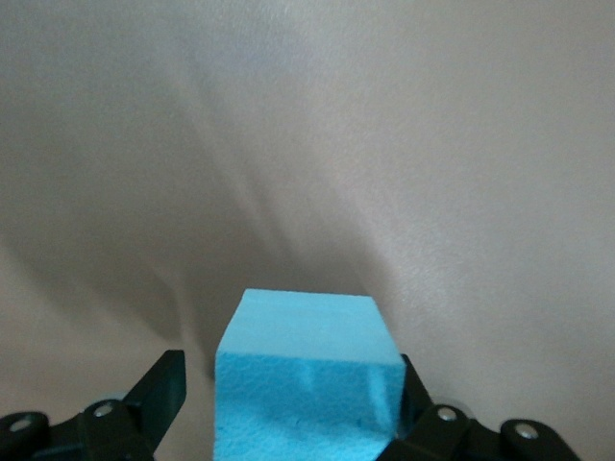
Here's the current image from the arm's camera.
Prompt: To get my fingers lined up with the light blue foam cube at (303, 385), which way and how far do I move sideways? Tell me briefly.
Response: 0.3 in right, approximately.

